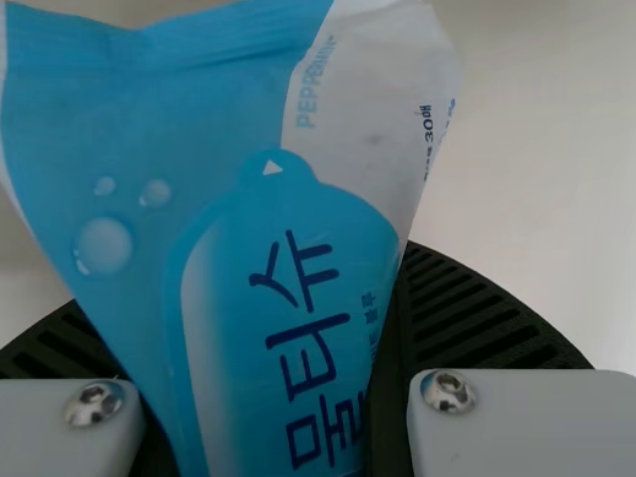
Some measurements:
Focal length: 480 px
Query: Please report the distance between the lens and the spot at pixel 425,195.
Result: 17.8 centimeters.
Query: From the camera, how far is the spot at pixel 463,140?
Result: 18.0 centimeters.
Query: From where this photo was taken, how far away is the spot at pixel 474,5?
Result: 16.4 centimeters.
Query: Which is nearer to the camera, would you say: the spot at pixel 603,312 or the spot at pixel 80,396?
Result: The spot at pixel 80,396.
Query: How far into the scene is the spot at pixel 593,343, counting from the camera?
Result: 28.3 centimeters.
Query: depth from camera for the spot at pixel 485,128
Result: 18.4 centimeters.
